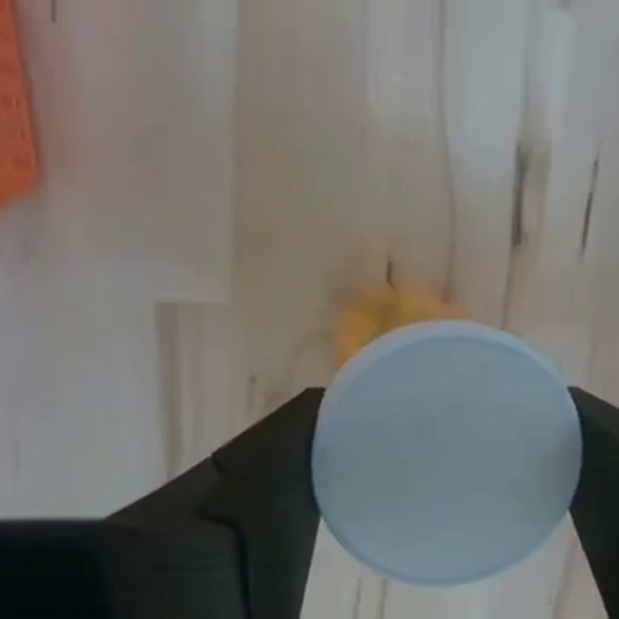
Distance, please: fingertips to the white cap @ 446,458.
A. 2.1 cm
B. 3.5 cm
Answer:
A
